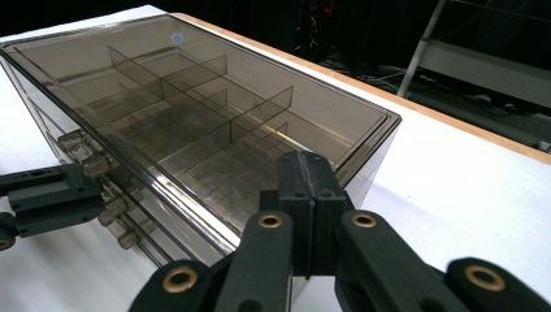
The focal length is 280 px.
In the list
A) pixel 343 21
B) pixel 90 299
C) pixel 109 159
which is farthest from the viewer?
pixel 343 21

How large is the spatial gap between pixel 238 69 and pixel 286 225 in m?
0.193

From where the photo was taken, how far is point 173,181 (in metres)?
0.098

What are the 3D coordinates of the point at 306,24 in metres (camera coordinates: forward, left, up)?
(1.780, -0.196, 0.832)

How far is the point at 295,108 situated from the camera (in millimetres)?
212

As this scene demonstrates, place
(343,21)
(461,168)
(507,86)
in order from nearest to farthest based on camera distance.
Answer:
(461,168) → (507,86) → (343,21)

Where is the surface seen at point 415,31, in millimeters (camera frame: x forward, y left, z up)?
(1771, -885, 782)

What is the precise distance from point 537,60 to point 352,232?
6.981 ft

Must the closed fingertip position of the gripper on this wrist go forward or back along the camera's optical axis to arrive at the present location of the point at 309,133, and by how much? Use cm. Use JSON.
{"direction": "forward", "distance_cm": 9.2}

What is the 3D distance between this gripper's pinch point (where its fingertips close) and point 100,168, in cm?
9.7

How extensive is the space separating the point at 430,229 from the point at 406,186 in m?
0.048

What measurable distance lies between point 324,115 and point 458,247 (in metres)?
0.154

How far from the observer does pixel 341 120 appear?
19.1 cm

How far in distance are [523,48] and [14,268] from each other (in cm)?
216.0

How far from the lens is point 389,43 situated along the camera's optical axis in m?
1.879

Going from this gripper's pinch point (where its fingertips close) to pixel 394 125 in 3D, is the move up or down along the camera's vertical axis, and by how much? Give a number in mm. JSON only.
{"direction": "up", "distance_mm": 24}

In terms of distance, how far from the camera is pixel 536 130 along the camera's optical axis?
169.1 centimetres

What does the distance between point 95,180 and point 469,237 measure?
27.8 cm

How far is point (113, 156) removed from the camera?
11.5 centimetres

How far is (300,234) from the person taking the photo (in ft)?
0.256

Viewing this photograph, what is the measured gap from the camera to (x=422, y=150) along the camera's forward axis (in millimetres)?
313

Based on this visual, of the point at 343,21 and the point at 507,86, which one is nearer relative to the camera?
the point at 507,86

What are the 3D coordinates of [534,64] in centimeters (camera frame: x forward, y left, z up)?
(156.5, -144.6, 50.9)

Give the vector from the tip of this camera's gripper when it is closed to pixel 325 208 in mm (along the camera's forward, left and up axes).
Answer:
(-35, -5, -8)

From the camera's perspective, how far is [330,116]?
19.5 cm

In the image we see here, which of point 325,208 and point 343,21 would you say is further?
point 343,21

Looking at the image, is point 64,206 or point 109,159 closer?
point 109,159
